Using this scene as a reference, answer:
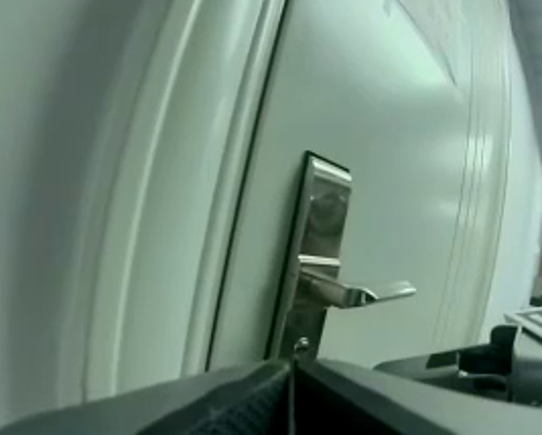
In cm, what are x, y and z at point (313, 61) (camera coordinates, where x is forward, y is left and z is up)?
(28.5, -4.2, 15.6)

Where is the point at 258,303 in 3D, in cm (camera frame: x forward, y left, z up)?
(27.4, 1.1, -7.9)

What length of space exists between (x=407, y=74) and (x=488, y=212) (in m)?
0.62

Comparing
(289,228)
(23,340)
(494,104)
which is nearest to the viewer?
(23,340)

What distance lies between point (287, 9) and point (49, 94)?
21.8 centimetres

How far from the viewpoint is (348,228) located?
1.142 ft

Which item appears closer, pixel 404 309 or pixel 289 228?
pixel 289 228

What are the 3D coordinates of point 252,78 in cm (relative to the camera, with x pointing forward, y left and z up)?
(24.3, 1.6, 11.7)

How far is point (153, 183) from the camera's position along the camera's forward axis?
0.19m

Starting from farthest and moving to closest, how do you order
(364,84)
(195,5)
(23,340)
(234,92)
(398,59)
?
(398,59), (364,84), (234,92), (195,5), (23,340)

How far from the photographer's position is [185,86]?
19.2 cm

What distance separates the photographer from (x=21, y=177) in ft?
0.49

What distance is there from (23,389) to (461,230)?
2.569ft

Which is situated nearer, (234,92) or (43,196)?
(43,196)

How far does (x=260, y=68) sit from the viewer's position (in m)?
0.25

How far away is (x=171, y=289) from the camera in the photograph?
0.689ft

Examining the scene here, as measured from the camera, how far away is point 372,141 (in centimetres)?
36.2

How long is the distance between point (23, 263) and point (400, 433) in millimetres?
203

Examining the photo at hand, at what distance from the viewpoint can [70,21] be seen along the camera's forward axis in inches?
5.99

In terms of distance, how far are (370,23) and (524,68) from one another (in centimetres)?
185.0

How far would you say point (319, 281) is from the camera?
0.979 ft

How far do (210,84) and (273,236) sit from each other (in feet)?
0.46

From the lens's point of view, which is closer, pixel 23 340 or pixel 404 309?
pixel 23 340
